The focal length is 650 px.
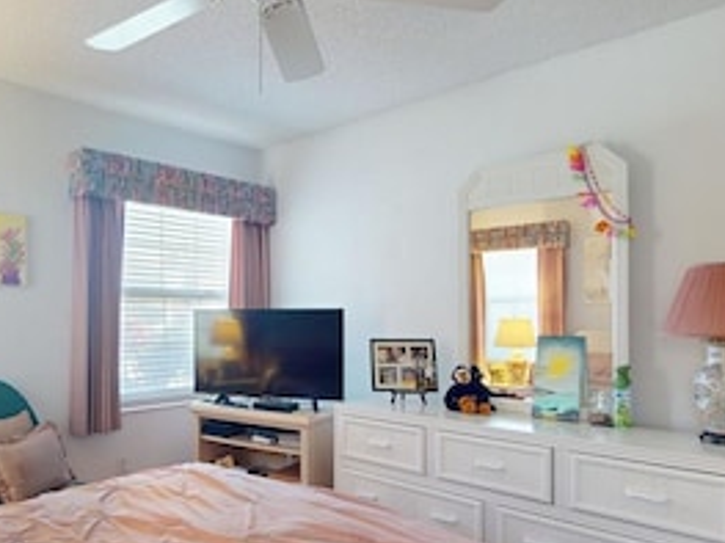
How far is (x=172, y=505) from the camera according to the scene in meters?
1.69

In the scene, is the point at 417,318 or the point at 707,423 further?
the point at 417,318

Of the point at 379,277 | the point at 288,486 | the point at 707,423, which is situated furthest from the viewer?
the point at 379,277

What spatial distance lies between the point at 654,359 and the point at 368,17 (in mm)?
1749

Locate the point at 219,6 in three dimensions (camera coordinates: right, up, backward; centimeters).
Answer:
(-56, 97, -242)

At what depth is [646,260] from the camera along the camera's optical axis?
2920 millimetres

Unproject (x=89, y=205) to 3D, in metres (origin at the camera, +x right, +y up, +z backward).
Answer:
(-1.44, 0.34, -3.20)

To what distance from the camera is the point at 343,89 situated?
11.0 ft

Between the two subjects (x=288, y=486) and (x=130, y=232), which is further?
(x=130, y=232)

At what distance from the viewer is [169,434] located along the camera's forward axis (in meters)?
3.62

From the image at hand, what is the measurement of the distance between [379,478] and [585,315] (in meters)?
1.12

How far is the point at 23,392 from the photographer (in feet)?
9.51

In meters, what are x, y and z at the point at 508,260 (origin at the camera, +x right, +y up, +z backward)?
(0.61, 0.04, -3.21)

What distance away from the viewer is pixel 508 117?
10.8ft

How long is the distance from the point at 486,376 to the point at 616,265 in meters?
0.74

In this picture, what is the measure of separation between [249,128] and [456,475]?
7.50 feet

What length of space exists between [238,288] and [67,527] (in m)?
2.57

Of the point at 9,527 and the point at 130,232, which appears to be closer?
the point at 9,527

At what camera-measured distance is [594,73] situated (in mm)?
3096

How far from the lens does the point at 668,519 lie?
7.62 feet

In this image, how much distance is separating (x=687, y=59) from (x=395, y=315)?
5.44 ft

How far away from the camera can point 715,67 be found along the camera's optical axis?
2.84 meters

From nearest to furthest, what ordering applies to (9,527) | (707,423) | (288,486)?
(9,527), (288,486), (707,423)
